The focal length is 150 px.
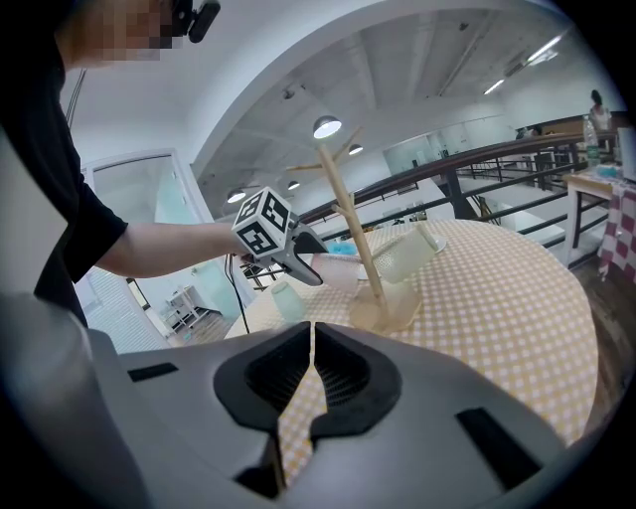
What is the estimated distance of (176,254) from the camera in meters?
0.216

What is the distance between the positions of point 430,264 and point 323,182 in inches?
264.70

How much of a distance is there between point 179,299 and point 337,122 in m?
5.212

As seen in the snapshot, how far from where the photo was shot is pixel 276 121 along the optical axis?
3.159 meters

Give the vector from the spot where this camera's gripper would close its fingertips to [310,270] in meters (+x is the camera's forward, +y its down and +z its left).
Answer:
(0.182, -0.014, 0.001)

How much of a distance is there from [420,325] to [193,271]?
2.648 meters

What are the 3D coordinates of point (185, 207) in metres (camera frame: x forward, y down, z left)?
(1.367, -0.500, 1.480)

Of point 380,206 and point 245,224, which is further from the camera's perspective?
point 380,206

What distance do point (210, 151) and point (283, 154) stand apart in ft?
13.807

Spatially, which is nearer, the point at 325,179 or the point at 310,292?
the point at 310,292

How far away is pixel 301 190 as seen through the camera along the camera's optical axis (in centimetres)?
681.7

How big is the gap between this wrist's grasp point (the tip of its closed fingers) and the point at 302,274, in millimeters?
174

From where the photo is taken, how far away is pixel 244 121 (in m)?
2.630

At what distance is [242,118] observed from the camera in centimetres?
251.6

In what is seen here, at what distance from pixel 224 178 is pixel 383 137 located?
584.3 cm

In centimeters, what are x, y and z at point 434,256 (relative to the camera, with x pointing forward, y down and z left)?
(36.0, 1.7, -34.2)

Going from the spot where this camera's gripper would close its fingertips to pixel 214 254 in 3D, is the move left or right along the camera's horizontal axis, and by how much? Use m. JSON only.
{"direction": "left", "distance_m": 0.191}

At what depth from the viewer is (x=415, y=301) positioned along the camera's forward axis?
10.48 inches

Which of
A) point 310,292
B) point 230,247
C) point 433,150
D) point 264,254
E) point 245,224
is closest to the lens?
point 245,224

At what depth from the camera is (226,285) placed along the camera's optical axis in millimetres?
1673

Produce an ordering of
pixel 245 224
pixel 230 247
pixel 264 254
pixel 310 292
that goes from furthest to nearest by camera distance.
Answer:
1. pixel 310 292
2. pixel 230 247
3. pixel 264 254
4. pixel 245 224

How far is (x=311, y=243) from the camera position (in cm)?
33.4

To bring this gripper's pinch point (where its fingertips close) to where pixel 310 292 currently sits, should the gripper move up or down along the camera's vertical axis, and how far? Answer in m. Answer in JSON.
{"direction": "down", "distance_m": 0.093}

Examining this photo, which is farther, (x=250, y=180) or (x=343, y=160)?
(x=343, y=160)

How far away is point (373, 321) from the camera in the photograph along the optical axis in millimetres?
276

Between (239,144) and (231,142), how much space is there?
0.952ft

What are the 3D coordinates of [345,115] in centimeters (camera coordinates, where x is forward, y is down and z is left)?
(395.7, -452.1, -102.6)
